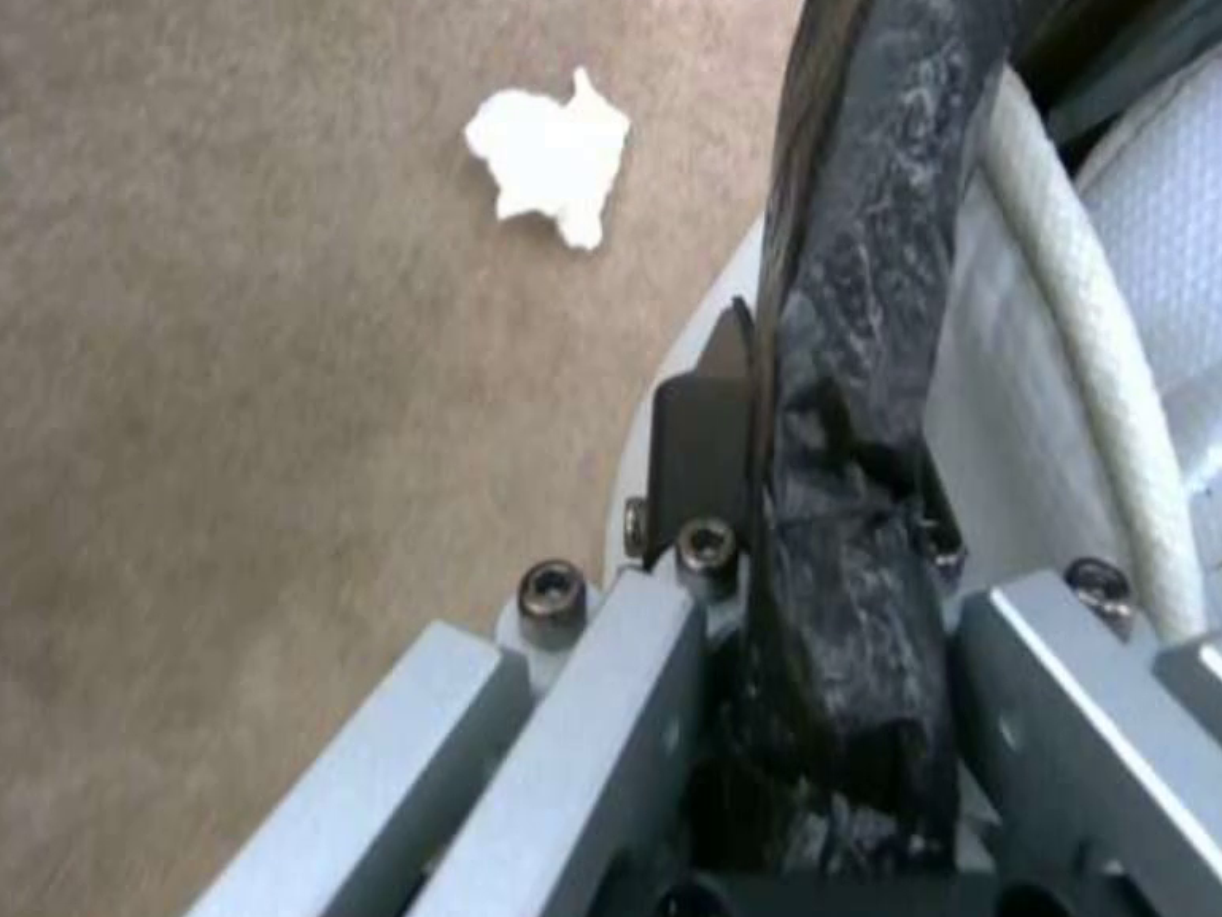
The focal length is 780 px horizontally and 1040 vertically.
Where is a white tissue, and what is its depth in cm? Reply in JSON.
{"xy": [552, 154], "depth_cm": 47.8}
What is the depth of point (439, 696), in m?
0.076
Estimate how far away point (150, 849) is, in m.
0.339
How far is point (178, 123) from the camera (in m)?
0.441
